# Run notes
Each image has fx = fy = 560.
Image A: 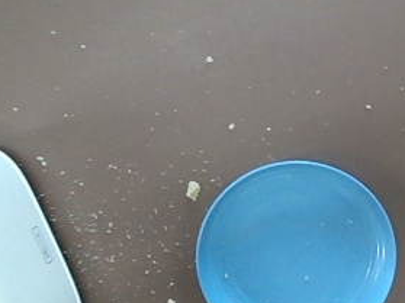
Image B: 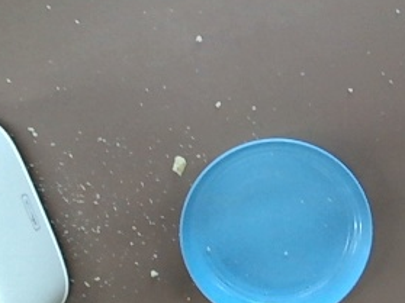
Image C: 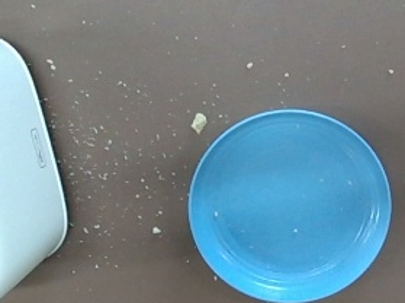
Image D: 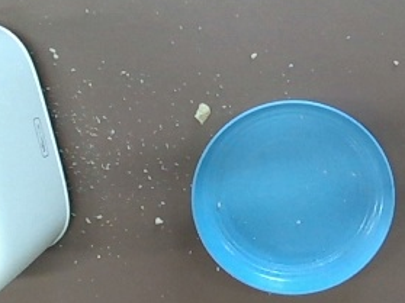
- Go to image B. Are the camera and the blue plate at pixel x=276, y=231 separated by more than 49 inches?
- No
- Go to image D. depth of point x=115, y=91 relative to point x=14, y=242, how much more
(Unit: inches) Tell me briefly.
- Around 4.0 inches deeper.
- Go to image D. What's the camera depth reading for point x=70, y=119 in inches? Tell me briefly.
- Maybe 22.6 inches.
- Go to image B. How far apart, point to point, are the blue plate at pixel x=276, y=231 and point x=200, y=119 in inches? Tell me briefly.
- 5.6 inches
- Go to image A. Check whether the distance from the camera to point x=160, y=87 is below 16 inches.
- No
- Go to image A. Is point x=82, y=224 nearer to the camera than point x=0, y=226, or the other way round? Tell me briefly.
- Closer: point x=0, y=226
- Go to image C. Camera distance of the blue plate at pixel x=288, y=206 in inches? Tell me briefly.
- Roughly 22.1 inches.
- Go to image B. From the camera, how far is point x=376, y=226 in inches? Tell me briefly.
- Approximately 23.0 inches.
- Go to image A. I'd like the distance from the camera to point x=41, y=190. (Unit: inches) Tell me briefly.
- Roughly 23.1 inches.
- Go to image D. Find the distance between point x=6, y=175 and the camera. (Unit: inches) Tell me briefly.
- Looks like 18.2 inches.
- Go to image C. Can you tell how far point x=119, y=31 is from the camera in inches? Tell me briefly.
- Looks like 21.7 inches.
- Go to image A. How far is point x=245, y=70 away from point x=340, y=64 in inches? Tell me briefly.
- Estimated: 3.6 inches.
